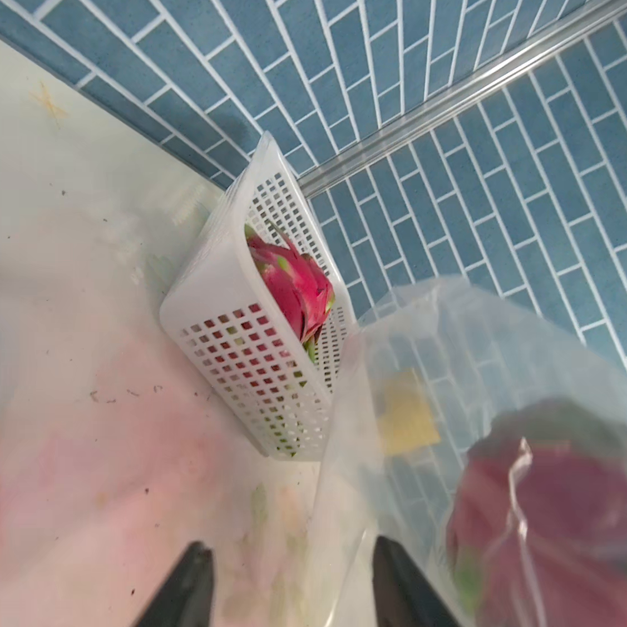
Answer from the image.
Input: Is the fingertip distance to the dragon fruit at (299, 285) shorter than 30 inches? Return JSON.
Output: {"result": true}
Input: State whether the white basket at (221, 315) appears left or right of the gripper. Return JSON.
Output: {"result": "left"}
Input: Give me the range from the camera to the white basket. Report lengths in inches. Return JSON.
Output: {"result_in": 10.4}
